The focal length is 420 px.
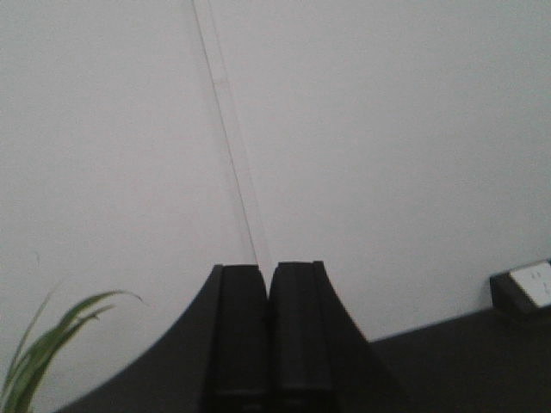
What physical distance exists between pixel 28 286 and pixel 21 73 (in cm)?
35.7

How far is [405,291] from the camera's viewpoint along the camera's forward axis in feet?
2.783

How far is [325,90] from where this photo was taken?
77.3 cm

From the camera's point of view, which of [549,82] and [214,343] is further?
[549,82]

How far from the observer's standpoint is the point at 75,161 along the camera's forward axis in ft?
2.358

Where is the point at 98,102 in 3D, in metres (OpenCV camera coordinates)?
(-0.282, -0.146, 0.715)

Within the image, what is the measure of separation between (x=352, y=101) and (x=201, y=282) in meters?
0.430

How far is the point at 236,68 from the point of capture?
743mm

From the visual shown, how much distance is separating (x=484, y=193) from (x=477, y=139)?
0.107m

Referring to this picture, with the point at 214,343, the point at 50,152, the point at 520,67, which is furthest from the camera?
the point at 520,67

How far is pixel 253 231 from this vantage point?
78.0cm

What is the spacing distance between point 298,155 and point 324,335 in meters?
0.701

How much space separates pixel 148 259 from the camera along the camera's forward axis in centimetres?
75.5

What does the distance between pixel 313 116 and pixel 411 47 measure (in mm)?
222

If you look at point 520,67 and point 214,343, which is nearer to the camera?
point 214,343

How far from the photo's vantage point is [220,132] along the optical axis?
0.751 m

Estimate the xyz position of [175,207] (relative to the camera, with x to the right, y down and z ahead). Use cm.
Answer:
(-16.2, 3.3, 75.3)

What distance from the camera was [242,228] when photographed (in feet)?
2.544

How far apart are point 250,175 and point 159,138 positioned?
17.2 cm

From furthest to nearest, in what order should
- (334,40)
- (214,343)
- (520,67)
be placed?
1. (520,67)
2. (334,40)
3. (214,343)

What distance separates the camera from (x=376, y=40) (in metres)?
0.777

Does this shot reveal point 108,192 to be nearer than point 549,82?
Yes

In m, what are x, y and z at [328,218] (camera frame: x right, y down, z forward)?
(0.117, 0.057, 0.803)
